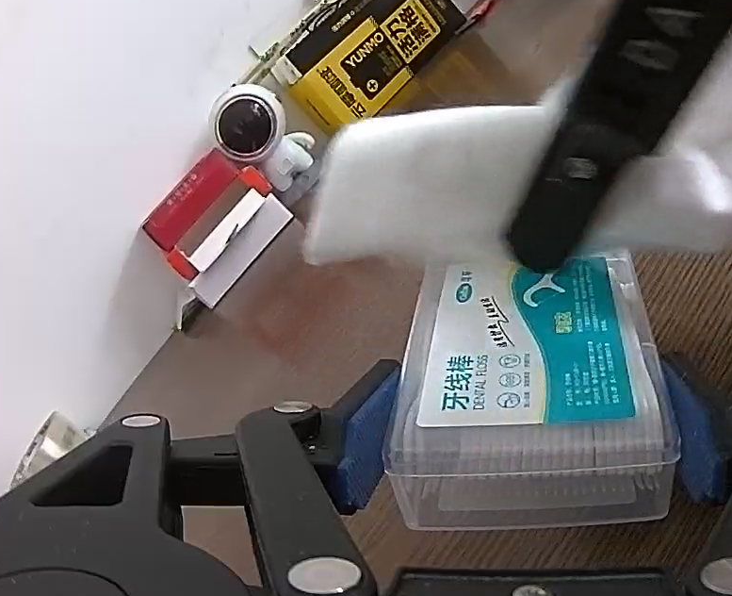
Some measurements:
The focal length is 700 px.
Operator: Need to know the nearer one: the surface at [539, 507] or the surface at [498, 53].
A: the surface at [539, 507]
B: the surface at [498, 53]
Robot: A: the surface at [539, 507]
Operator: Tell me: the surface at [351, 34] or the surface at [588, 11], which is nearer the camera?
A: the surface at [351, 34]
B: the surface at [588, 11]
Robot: B: the surface at [588, 11]
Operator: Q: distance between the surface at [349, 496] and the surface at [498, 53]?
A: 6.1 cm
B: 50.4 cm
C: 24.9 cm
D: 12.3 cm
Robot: B: 50.4 cm
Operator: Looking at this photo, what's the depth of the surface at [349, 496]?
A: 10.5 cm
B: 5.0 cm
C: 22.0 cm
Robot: A: 10.5 cm
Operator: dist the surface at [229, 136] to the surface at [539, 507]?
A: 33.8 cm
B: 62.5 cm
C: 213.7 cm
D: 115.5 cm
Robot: B: 62.5 cm
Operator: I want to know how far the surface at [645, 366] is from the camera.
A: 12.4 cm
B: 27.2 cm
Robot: A: 12.4 cm
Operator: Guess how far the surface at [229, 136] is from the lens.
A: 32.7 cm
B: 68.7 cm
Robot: B: 68.7 cm
